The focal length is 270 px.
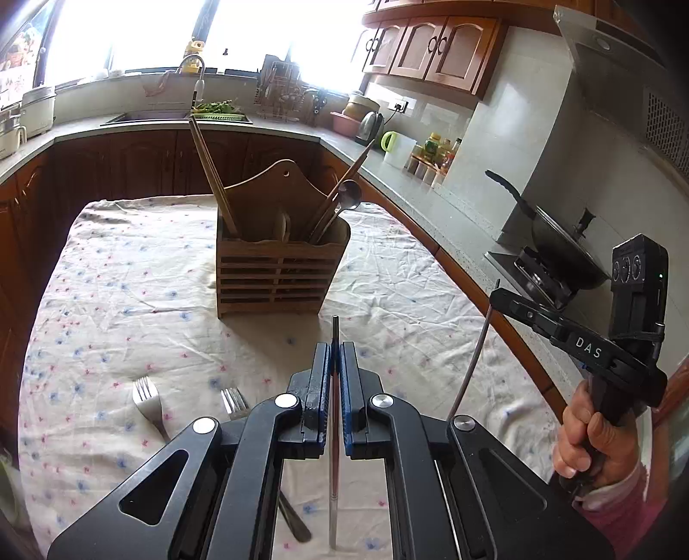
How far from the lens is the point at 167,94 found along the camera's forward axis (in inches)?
42.49

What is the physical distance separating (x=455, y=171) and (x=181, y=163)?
47.97 inches

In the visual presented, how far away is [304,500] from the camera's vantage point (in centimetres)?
18.2

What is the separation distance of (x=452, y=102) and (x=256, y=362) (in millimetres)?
1520

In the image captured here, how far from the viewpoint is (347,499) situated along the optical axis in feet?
0.63

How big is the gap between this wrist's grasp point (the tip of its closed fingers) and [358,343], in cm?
23.0

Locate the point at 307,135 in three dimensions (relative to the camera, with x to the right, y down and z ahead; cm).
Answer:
(-12.0, -73.3, 117.7)

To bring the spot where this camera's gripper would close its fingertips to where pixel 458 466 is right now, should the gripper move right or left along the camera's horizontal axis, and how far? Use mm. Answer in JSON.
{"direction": "right", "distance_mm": 31}

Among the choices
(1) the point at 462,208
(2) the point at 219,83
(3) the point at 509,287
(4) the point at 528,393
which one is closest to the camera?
(4) the point at 528,393

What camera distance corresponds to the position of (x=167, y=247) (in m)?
0.37

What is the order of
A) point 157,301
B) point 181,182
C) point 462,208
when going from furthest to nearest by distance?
point 181,182
point 462,208
point 157,301

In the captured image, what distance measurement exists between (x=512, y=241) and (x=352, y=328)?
2.583 feet

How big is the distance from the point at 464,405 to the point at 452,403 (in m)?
0.02

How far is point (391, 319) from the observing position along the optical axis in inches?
16.10

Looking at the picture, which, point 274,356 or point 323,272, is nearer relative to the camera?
point 274,356

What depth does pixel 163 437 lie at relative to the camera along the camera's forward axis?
0.18 meters

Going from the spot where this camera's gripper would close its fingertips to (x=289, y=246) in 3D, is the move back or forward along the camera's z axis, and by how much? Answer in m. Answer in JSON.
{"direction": "forward", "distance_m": 0.147}

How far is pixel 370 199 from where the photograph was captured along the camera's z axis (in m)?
0.90

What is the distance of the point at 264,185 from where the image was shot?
0.934 ft

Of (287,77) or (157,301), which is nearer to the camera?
(157,301)

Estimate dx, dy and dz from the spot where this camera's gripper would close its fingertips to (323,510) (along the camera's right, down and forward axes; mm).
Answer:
(-7, 175, 48)

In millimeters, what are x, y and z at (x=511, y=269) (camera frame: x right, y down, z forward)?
(490, -38, 605)

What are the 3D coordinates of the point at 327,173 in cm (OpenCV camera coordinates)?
(-2.1, -51.0, 117.5)

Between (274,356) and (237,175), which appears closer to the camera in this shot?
(274,356)

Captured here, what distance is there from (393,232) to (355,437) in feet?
2.08

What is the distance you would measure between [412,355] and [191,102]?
5.528 feet

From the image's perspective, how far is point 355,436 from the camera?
63 mm
